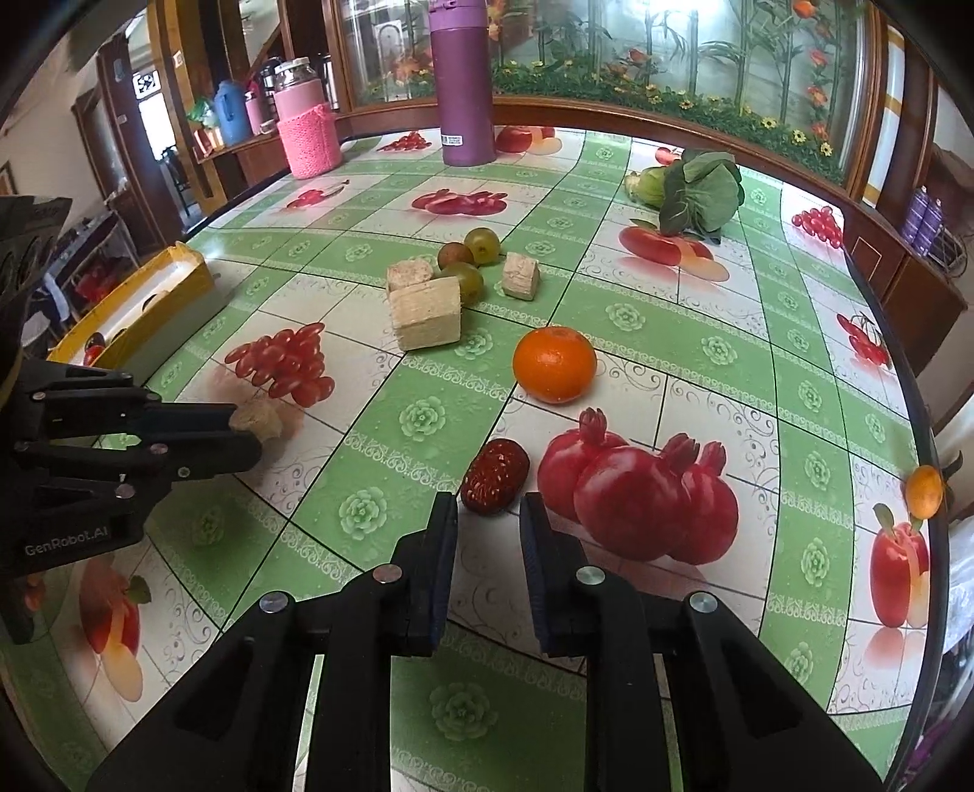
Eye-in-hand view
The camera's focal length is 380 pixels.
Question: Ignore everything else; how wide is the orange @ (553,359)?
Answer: Edge to edge, the orange @ (553,359) spans 34 mm.

